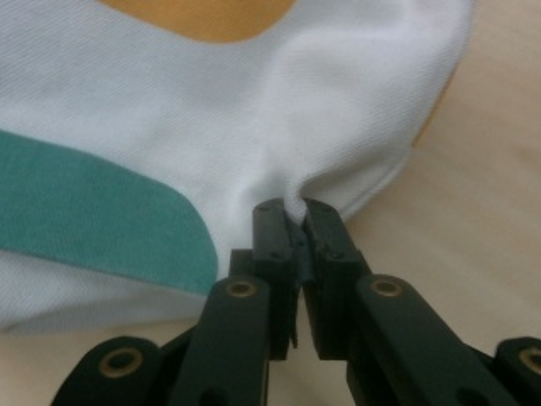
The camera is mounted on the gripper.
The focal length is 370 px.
Comparing how far the spot at (421, 161) and the spot at (68, 285) are from the camera, the nearer is the spot at (68, 285).
Comparing how far the spot at (472, 39) and the spot at (301, 207) are from the camera, the nearer is the spot at (301, 207).
Comparing how far the spot at (274, 242) and the spot at (178, 222) are from the camera, the nearer is the spot at (274, 242).
The camera is separated from the spot at (60, 183) by 13.5 centimetres.
Measured in 3D, the distance from the spot at (178, 222) to the spot at (301, 207) is 5.3 centimetres.
